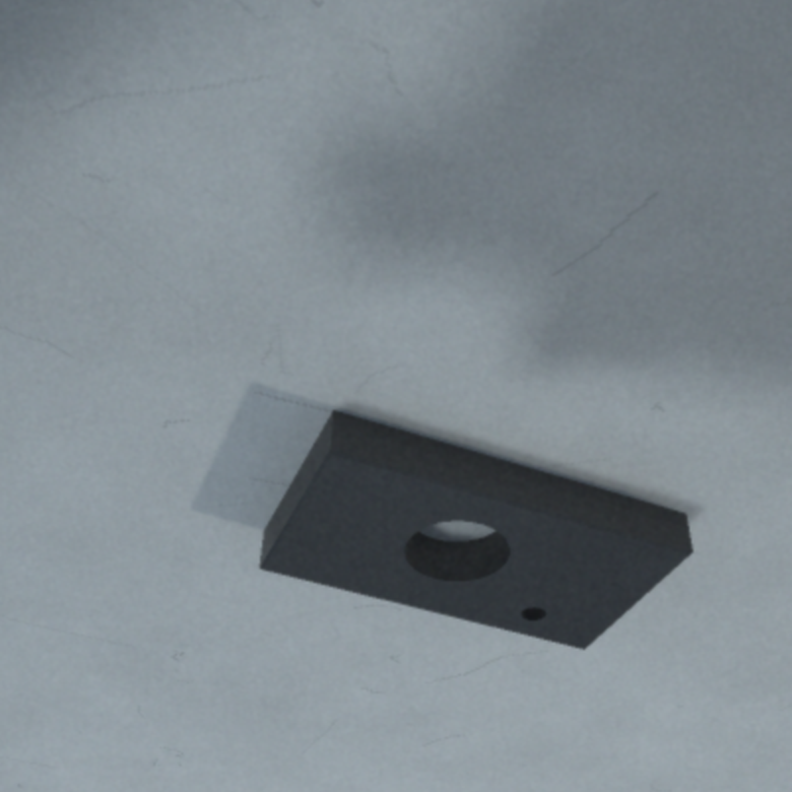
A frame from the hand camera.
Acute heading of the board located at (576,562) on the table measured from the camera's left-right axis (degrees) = 23
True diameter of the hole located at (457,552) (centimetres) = 2
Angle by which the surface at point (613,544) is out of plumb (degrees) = 89
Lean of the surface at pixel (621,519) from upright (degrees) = 0
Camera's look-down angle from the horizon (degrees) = 42
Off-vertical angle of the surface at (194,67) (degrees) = 90
